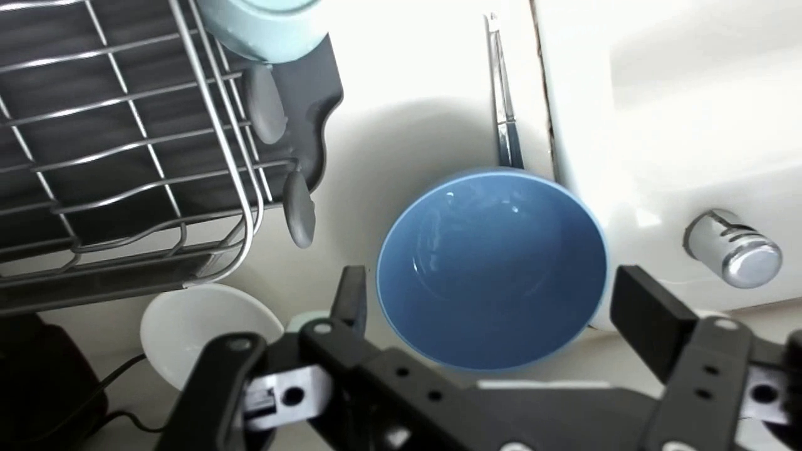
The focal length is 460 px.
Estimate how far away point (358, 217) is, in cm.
39.0
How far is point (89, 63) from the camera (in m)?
0.313
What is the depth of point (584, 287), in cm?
34.5
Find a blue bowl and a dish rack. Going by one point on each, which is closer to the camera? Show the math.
Blue bowl: at (491, 273), depth ~ 39.6 cm
Dish rack: at (132, 148), depth ~ 33.5 cm
Compare the depths: 33.5 < 39.6
Closer: dish rack
